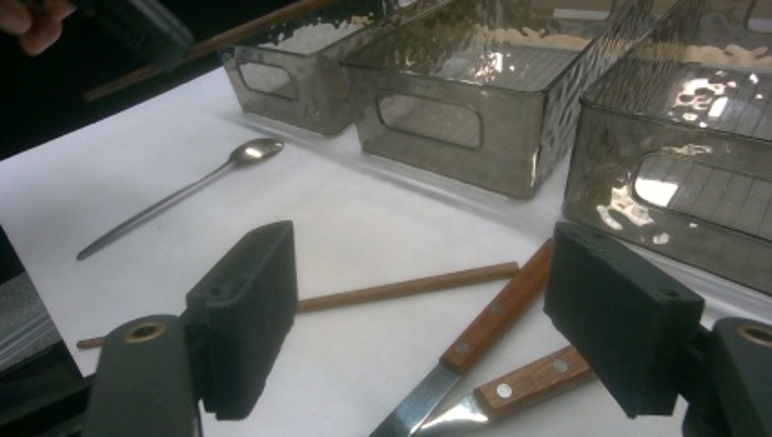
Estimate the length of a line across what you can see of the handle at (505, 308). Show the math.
Physical span ≈ 1.3 cm
Edges: (495, 299), (516, 319)
Span in pixels = √((516 - 495)² + (319 - 299)²) = 29 px
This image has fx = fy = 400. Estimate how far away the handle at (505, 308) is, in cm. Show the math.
Depth = focal length × physical span / span in pixels = 400 × 1.3 / 29 = 17.9 cm
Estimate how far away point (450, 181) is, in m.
0.288
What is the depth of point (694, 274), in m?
0.200
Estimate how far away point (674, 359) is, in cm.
6.9
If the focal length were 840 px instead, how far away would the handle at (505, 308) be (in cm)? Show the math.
Depth = focal length × physical span / span in pixels = 840 × 1.3 / 29 = 37.7 cm
